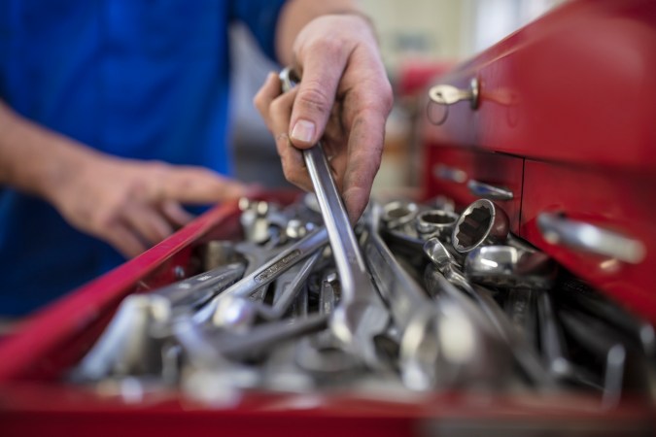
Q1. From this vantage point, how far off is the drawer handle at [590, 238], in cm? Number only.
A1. 42.5

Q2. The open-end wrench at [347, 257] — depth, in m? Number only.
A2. 0.494

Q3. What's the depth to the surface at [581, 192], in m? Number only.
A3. 0.470

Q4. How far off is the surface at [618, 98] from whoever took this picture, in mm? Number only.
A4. 414

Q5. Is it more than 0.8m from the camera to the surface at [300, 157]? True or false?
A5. false

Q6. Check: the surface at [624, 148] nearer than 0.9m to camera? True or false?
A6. true

